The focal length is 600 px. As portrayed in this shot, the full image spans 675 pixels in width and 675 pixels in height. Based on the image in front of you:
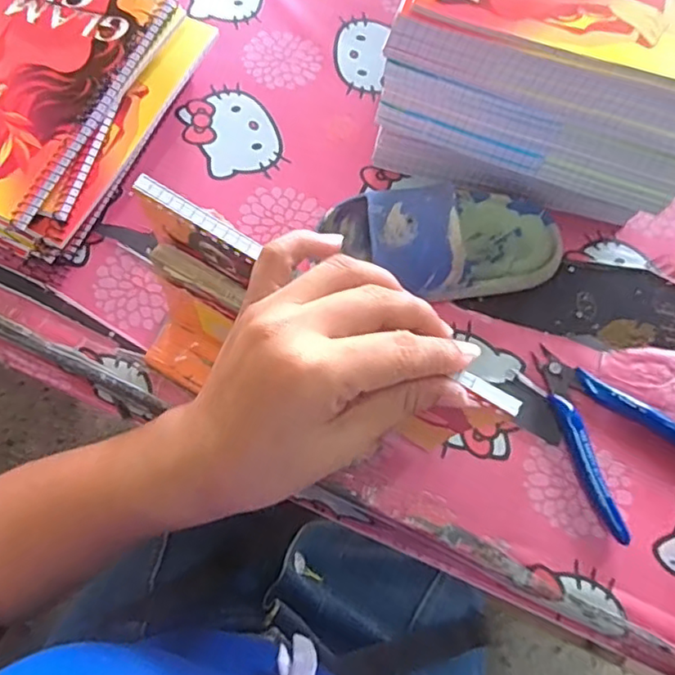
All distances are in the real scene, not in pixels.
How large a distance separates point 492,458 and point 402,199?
181 mm

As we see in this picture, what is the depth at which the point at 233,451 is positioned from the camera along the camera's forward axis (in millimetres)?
232

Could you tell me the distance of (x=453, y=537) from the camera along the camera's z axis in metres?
0.39

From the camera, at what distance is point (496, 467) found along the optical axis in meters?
0.41

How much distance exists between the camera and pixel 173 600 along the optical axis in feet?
1.51

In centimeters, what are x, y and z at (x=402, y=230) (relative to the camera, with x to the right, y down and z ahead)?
(4.2, -7.3, 39.6)

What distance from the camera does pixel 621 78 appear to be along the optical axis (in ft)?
1.08

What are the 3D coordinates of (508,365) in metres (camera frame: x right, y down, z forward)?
(0.115, 0.016, 0.427)

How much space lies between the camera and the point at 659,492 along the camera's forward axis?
0.41 metres

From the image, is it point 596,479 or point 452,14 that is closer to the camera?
point 452,14

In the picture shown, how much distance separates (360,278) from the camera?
25.0cm

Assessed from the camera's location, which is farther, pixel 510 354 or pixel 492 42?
pixel 510 354

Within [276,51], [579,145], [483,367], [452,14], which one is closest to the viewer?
[452,14]

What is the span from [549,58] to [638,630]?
336 millimetres

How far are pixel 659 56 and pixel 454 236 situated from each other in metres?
0.15

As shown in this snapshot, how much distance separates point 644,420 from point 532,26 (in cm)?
26.1

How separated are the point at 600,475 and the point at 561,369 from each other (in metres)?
0.07

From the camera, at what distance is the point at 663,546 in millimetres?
404

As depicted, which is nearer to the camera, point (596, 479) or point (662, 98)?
point (662, 98)

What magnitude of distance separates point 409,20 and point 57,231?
251mm

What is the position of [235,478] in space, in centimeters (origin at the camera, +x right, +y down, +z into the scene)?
(-4.1, 5.3, 23.5)

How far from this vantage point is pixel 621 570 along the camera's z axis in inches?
15.58

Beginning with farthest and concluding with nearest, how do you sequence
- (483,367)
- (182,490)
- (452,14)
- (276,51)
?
(276,51) → (483,367) → (452,14) → (182,490)
